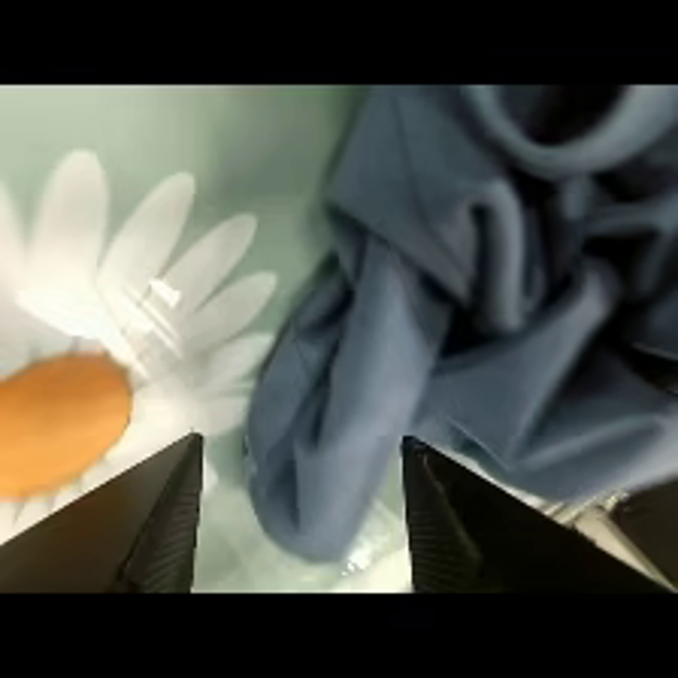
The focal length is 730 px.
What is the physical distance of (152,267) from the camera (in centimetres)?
15.4

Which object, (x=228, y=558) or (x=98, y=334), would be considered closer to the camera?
(x=98, y=334)

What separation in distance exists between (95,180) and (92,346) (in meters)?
0.04

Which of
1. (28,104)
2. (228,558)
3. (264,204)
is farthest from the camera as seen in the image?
(228,558)

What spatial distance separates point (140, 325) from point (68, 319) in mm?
18

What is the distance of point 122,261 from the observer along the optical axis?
0.15 m

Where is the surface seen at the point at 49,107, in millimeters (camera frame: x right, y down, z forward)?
(-45, -41, 122)

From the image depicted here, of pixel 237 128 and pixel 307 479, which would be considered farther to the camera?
pixel 307 479

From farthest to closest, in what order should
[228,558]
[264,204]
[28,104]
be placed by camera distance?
[228,558] → [264,204] → [28,104]

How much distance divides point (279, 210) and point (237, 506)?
0.10m

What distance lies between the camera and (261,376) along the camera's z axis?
19.8 centimetres

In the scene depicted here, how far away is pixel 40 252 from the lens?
134 millimetres

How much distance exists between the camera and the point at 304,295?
0.19 metres

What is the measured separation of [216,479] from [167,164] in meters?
0.10

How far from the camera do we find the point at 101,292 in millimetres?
148

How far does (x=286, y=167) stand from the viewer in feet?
0.54

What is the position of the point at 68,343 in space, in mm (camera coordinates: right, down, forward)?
(-51, -2, 149)

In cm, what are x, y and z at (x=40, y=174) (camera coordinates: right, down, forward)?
(-4.8, -3.1, 12.7)

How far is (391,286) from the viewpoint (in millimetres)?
177

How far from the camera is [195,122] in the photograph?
0.14m

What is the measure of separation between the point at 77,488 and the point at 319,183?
0.306 feet

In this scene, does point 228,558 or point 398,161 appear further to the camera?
point 228,558
